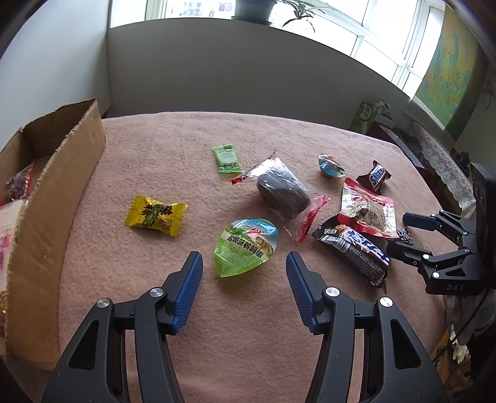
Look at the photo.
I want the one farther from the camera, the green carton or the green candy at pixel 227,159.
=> green carton
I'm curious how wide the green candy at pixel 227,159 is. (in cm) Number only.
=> 2.3
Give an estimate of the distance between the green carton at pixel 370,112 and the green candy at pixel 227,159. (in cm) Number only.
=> 88.3
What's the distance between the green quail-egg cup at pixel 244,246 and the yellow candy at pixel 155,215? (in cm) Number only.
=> 7.1
